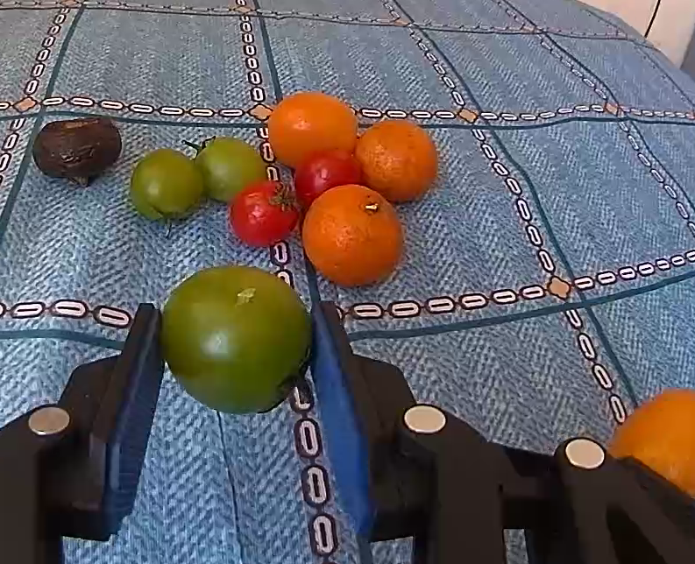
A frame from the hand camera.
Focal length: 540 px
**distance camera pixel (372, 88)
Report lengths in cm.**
30.8 cm

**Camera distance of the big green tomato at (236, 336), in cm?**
10.7 cm

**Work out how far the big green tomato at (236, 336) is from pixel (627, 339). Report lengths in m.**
0.193 m

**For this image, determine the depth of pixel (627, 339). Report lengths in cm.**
22.5 cm

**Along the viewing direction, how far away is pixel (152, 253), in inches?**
7.9 in

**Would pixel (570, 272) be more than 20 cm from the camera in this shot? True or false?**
True

